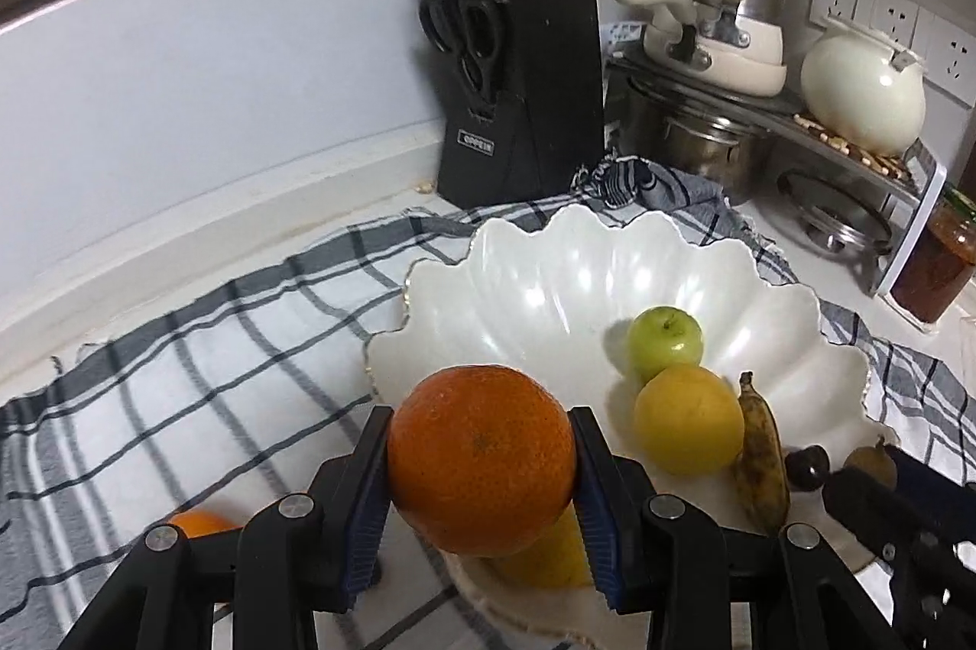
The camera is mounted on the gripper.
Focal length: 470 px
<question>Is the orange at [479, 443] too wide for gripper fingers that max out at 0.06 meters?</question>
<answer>no</answer>
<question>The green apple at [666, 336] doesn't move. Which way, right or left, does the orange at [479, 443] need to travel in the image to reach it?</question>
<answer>right</answer>
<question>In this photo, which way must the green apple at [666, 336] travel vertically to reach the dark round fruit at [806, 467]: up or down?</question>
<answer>down</answer>
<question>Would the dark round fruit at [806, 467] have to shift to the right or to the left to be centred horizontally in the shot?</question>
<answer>left</answer>
